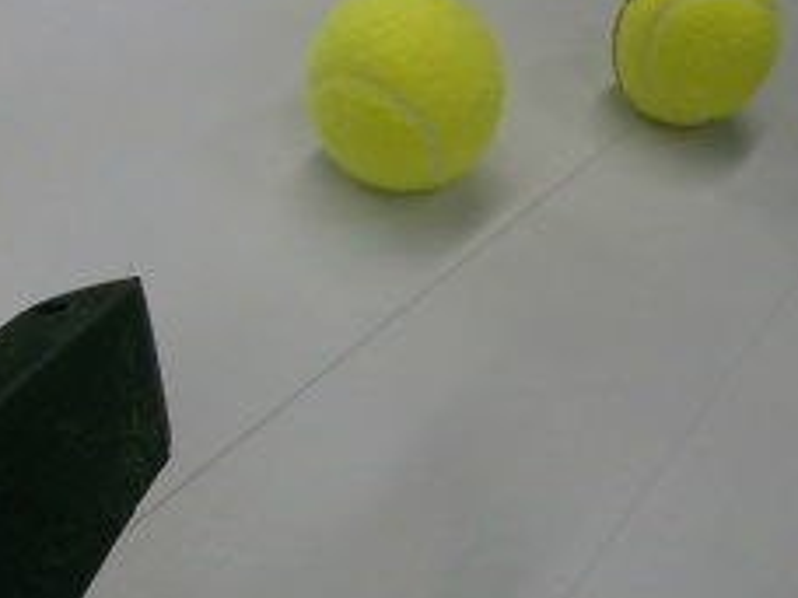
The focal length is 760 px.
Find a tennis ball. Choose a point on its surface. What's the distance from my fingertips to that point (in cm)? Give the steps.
Where the fingertips would meet: pixel (508, 341), depth ≈ 10.8 cm
Tennis ball: pixel (407, 61), depth ≈ 22.5 cm
Ahead = object depth − fingertip depth = 22.5 − 10.8 = 11.7 cm
Right of the fingertips ≈ -2.5 cm
Down from the fingertips ≈ -8.9 cm
Straight-line distance = √(ahead² + right² + down²) = √(11.7² + (-2.5)² + (-8.9)²) = 14.9 cm
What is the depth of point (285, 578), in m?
0.18
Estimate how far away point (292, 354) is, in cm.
22.1
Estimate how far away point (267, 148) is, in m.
0.28
